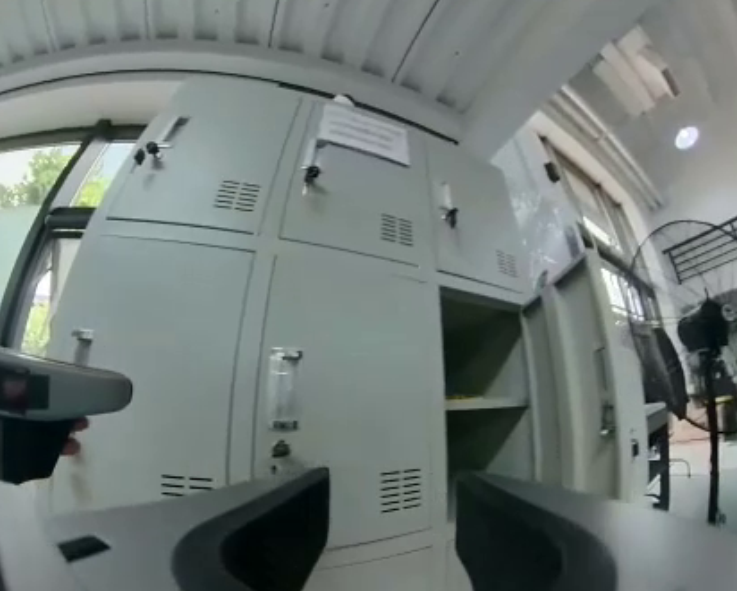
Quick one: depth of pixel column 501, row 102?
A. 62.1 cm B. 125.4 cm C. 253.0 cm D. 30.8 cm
B

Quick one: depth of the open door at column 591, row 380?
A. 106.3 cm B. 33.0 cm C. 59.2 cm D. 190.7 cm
B

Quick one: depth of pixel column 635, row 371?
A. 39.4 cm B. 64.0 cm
B

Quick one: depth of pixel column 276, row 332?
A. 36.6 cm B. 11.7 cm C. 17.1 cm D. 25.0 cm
A

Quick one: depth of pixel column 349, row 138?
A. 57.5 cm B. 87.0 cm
A

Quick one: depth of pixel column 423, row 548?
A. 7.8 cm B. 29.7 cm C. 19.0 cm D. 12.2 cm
B

